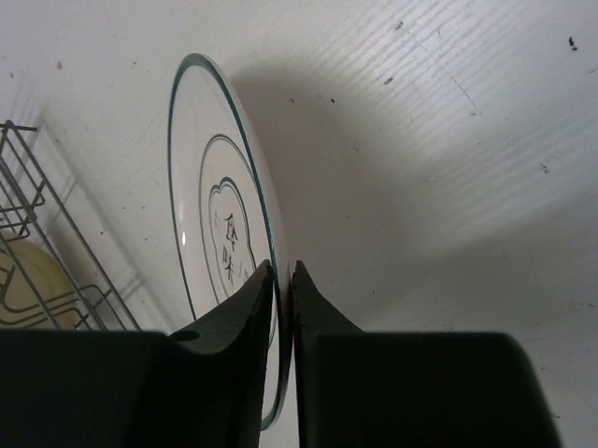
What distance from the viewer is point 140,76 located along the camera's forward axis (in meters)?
0.242

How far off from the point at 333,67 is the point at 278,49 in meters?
0.032

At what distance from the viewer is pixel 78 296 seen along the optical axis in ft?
1.109

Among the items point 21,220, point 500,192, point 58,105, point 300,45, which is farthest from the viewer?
point 21,220

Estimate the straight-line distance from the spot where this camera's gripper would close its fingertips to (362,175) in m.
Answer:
0.065

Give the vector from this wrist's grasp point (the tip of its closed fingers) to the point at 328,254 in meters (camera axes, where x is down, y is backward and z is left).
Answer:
(-0.003, -0.055, -0.023)

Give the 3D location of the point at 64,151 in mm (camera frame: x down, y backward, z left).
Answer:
(-69, -319, 207)

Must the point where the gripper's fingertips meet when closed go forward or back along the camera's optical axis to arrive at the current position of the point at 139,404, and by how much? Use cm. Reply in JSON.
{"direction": "back", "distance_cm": 11.4}

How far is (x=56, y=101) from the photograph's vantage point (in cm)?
30.1

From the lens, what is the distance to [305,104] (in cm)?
18.6

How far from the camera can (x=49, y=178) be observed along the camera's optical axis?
0.348 metres

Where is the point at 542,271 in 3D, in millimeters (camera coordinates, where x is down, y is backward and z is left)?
(18, -154, -103)

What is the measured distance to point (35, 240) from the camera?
0.400 m

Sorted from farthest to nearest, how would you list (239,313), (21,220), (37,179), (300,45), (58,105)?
(21,220), (37,179), (58,105), (300,45), (239,313)

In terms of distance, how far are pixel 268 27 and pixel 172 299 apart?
0.217m

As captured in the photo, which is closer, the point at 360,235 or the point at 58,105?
the point at 360,235

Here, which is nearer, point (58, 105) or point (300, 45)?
point (300, 45)

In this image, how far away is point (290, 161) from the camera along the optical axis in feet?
0.657

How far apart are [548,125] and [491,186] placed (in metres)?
0.030

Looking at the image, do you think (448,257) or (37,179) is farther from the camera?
(37,179)

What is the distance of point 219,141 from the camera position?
0.206 m

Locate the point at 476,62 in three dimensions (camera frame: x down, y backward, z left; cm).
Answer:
(-6.6, -14.3, -7.0)

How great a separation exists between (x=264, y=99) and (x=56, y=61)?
203 millimetres

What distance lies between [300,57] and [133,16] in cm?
12.7

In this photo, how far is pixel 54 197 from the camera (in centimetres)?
34.7

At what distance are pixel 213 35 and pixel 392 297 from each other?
0.573ft

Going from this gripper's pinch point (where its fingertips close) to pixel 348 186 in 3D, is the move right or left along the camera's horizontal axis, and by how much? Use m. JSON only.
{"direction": "right", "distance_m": 0.031}
